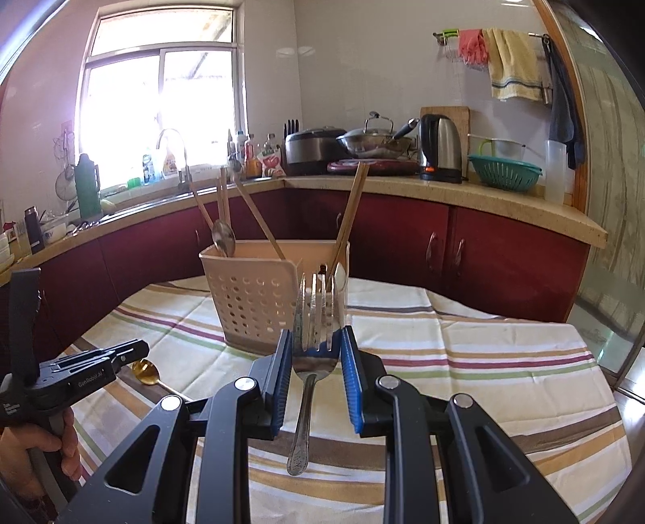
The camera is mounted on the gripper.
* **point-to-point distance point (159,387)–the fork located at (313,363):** 286 mm
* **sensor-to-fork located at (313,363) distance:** 112 mm
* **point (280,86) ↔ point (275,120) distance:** 296 mm
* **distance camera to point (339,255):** 295 mm
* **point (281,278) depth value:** 268 mm
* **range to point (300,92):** 1467 mm
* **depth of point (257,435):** 66 mm
